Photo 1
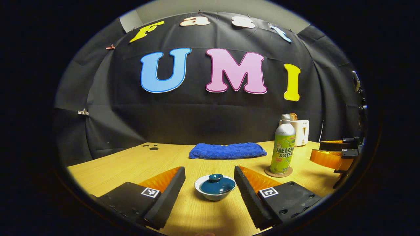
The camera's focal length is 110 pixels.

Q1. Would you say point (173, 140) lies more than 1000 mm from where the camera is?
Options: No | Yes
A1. No

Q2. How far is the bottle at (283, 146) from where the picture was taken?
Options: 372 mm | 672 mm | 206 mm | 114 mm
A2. 206 mm

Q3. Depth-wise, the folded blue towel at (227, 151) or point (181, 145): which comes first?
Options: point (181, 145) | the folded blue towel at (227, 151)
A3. the folded blue towel at (227, 151)

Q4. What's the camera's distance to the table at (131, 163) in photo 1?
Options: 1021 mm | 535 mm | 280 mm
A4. 280 mm

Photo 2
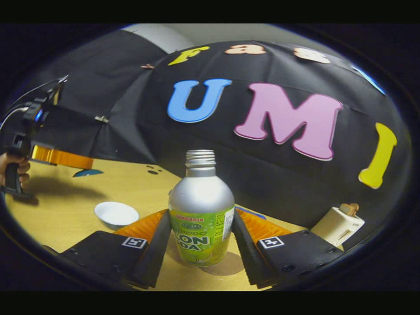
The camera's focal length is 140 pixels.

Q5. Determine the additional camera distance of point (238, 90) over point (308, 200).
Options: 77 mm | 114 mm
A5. 114 mm

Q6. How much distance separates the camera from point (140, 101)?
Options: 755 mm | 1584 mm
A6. 755 mm

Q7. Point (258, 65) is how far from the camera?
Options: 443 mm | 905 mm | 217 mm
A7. 443 mm

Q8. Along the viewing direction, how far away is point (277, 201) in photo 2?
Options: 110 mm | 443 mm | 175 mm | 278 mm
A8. 443 mm

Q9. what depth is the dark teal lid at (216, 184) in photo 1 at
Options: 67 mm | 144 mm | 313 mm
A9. 144 mm

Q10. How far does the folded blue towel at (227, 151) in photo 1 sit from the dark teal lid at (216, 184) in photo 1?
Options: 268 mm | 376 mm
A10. 268 mm

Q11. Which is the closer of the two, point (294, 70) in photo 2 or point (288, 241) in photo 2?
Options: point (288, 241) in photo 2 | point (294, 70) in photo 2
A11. point (288, 241) in photo 2

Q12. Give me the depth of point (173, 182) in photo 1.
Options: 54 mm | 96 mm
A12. 96 mm

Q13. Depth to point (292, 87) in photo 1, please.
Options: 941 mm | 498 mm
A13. 498 mm

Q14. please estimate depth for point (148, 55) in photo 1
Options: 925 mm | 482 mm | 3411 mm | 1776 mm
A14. 482 mm

